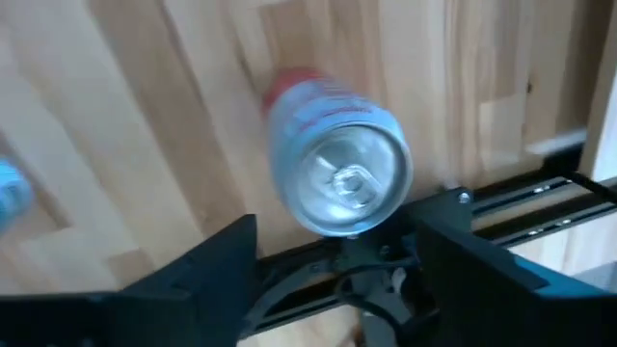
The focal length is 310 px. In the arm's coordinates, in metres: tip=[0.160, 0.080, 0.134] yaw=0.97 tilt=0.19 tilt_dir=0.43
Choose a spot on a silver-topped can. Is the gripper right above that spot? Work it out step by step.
Silver-topped can: at (339, 178)
Spot straight below the gripper: (327, 187)
Offset right in the image ≈ 0.004 m
Offset up in the image ≈ 0.004 m
Image right, in the arm's axes = (cos(yaw), sin(yaw)) = (cos(0.97), sin(0.97)) = (0.565, 0.825)
Image up, in the arm's axes = (-sin(yaw), cos(yaw)) = (-0.825, 0.565)
Move = offset right × image right + offset up × image up = 0.004 × (0.565, 0.825) + 0.004 × (-0.825, 0.565) = (-0.001, 0.006) m
New position = tip + move = (0.160, 0.080) + (-0.001, 0.006) = (0.159, 0.086) m
Distance to move = √((-0.001)² + 0.006²) = 0.006 m
Lined up (within 0.02 m)? 0.006 < 0.02, so yes
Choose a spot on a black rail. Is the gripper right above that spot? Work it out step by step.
Black rail: at (540, 188)
Spot straight below the gripper: (327, 187)
Offset right in the image ≈ 0.238 m
Offset up in the image ≈ -0.083 m
Image right, in the arm's axes = (cos(yaw), sin(yaw)) = (cos(0.97), sin(0.97)) = (0.565, 0.825)
Image up, in the arm's axes = (-sin(yaw), cos(yaw)) = (-0.825, 0.565)
Move = offset right × image right + offset up × image up = 0.238 × (0.565, 0.825) + (-0.083) × (-0.825, 0.565) = (0.203, 0.149) m
New position = tip + move = (0.160, 0.080) + (0.203, 0.149) = (0.363, 0.229) m
Distance to move = √(0.203² + 0.149²) = 0.252 m
Lined up (within 0.02 m)? 0.252 ≥ 0.02, so no
